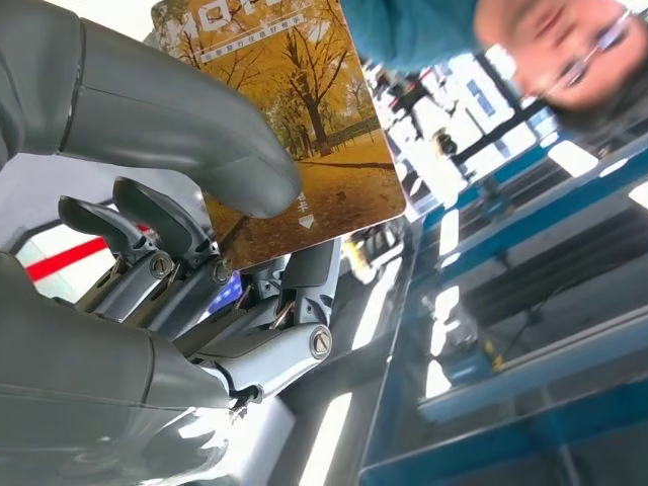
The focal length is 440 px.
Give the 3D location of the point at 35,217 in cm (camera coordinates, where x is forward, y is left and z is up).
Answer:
(303.5, 212.0, 19.2)

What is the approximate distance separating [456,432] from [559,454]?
50.9 cm

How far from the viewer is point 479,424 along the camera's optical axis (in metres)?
2.463

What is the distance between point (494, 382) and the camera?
98.50 inches

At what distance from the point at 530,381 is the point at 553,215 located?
2.124 m

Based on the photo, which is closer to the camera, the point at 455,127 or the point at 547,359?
the point at 547,359

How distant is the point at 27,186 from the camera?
2.538 meters

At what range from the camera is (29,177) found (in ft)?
8.151

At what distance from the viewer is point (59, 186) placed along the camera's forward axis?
2889mm

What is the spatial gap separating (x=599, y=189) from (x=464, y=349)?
249.5cm

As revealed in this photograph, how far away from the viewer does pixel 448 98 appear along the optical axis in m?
4.236

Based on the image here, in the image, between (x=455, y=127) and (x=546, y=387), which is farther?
(x=455, y=127)

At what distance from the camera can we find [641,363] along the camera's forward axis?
87.08 inches

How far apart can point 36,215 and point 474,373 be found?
10.192 feet

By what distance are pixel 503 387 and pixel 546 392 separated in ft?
0.678

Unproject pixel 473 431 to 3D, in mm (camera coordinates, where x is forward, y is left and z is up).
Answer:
(2401, -801, -1020)

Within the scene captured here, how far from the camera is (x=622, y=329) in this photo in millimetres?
2289

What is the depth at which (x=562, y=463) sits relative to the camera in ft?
7.042

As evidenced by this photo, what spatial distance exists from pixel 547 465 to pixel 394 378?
1230mm

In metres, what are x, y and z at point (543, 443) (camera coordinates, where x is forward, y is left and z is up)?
(2.298, -1.115, -1.029)
